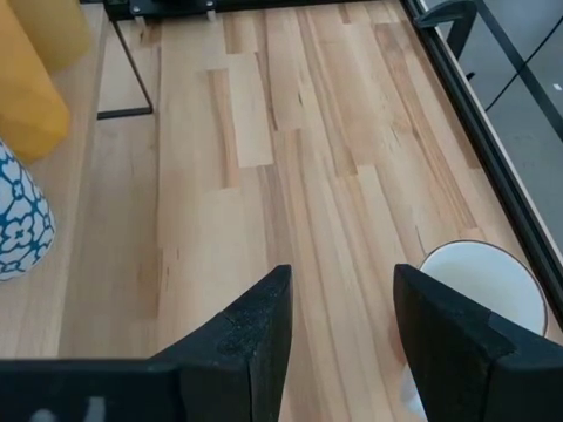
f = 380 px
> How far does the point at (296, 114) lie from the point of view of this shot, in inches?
19.7 in
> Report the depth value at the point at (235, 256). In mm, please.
402 mm
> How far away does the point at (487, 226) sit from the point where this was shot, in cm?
41.0 cm
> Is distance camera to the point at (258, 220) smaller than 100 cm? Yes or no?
Yes
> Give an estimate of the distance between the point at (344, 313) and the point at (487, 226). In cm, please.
19.4 cm
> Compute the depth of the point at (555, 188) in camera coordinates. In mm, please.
1404 mm
